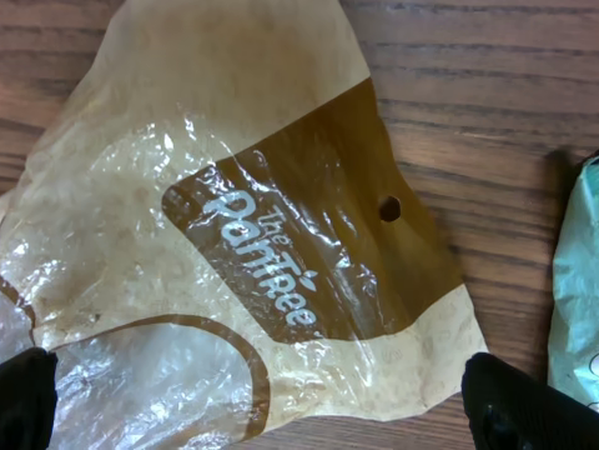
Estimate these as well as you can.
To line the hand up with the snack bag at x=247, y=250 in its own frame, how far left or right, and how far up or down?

0.006 m left; 0.020 m up

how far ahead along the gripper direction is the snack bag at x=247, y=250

0.022 m

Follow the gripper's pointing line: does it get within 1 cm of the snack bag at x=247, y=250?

nope

